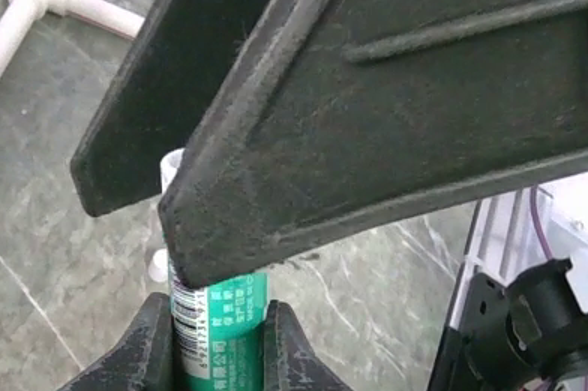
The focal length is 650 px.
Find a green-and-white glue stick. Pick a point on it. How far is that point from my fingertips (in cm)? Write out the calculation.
Where the fingertips would meet: at (229, 310), depth: about 14.9 cm
Green-and-white glue stick: at (219, 312), depth: about 11.4 cm
Forward = object depth - fingertip depth = 11.4 - 14.9 = -3.5 cm
Right of the fingertips: about 0.0 cm
Down from the fingertips: about -0.4 cm
Total distance = sqrt(forward^2 + right^2 + down^2) = sqrt((-3.5)^2 + 0.0^2 + (-0.4)^2) = 3.5 cm
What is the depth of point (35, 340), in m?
0.47
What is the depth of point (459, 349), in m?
0.61
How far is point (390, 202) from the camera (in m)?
0.09
